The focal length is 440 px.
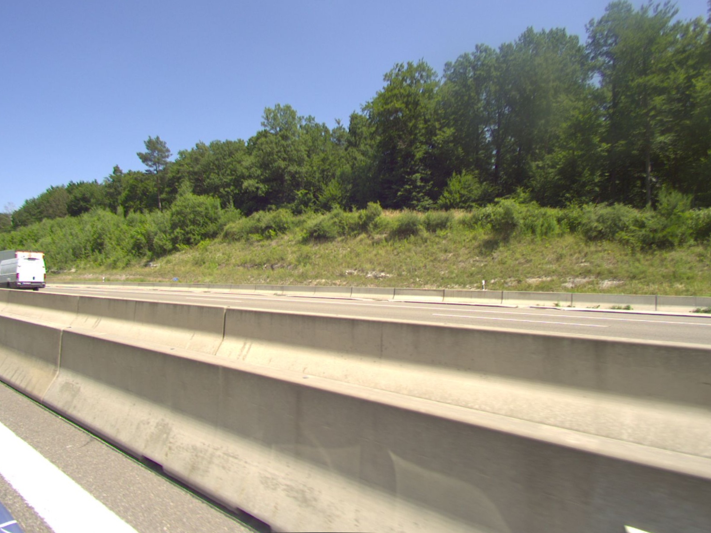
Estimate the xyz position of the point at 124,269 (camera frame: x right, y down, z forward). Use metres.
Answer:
(-35.10, 0.41, 64.82)

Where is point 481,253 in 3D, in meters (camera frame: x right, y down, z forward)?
(9.34, -0.95, 34.01)

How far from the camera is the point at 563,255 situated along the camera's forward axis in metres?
30.1

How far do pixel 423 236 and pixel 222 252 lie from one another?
2904 centimetres

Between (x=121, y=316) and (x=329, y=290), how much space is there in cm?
2437

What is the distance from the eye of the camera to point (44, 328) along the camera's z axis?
10.8 m

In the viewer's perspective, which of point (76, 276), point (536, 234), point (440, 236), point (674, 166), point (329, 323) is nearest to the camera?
point (329, 323)

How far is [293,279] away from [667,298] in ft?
94.2

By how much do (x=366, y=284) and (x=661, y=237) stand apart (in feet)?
63.4

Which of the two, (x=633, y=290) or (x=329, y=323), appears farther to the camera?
(x=633, y=290)

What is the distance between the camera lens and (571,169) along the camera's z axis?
42.6 m

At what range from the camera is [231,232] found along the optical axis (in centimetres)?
5846

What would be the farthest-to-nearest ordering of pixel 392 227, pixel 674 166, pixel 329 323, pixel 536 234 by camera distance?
pixel 674 166 > pixel 392 227 > pixel 536 234 > pixel 329 323

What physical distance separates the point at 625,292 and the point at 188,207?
55304 millimetres

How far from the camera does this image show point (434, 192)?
55784 mm

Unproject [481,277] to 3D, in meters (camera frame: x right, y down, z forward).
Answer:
(8.60, 0.75, 31.41)

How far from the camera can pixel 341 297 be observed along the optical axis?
32218mm

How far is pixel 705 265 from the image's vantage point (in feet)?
82.3

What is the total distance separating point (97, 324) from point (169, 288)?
39.8 metres

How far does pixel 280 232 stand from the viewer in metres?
53.7

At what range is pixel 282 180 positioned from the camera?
7350cm

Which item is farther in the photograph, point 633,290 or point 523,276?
point 523,276

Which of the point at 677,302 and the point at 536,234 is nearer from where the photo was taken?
the point at 677,302
